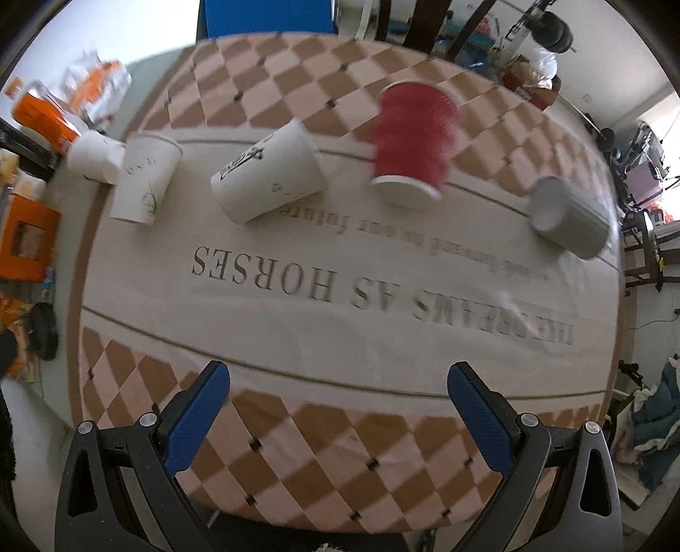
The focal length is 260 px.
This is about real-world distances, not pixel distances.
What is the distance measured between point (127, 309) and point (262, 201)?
0.660ft

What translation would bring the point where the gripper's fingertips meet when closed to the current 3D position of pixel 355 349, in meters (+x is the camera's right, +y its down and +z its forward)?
(0.015, 0.019, 0.110)

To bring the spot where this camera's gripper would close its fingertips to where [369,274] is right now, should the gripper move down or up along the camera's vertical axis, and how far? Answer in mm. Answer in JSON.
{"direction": "up", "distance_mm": 51}

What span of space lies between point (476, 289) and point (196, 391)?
0.866ft

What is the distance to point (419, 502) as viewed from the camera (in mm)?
226

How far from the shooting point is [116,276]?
0.744 feet

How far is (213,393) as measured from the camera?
0.306 feet

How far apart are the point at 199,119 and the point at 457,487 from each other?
565 millimetres

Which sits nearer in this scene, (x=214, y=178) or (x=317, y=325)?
(x=214, y=178)

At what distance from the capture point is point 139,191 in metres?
0.19

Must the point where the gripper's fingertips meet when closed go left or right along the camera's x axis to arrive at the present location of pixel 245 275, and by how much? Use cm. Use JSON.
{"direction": "left", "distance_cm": 8.9}

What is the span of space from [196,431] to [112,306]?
0.26m

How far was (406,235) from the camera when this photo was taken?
9.88 inches

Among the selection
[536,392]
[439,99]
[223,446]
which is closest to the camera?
[439,99]

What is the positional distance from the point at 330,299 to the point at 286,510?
251 millimetres

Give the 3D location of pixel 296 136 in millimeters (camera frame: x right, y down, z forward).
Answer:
(-33, -119, 179)

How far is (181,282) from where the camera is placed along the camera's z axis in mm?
233

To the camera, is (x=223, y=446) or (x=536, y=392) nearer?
(x=223, y=446)

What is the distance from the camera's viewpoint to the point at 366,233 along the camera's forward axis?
0.816ft

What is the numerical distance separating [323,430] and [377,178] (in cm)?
23.9

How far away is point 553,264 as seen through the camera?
0.861ft

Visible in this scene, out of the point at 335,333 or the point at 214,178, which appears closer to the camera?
the point at 214,178

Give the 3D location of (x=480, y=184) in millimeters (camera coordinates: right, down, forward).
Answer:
(170, -126, 263)

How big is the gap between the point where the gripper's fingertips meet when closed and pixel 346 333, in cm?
11.1

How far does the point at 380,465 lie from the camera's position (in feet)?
0.75

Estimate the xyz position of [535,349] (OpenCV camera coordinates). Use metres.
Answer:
(0.245, 0.074, 0.251)

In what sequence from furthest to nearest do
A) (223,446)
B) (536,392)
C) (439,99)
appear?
(536,392)
(223,446)
(439,99)
